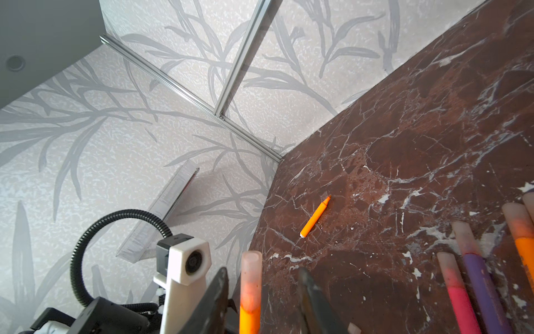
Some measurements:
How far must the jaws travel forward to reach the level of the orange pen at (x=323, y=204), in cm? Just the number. 31.3
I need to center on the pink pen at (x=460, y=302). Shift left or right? right
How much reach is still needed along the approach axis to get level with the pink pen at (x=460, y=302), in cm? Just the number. 5.0
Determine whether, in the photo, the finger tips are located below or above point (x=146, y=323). Above
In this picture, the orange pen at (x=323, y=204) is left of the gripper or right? right
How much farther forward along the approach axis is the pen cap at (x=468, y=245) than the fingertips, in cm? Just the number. 8.6
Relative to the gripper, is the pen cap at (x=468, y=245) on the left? Nope
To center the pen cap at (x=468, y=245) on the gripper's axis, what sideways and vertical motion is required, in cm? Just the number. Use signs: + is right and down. [23.4, 7.7]
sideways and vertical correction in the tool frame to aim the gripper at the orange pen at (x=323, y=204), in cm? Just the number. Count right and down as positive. [16.1, 19.5]
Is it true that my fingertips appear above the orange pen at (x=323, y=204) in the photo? Nope
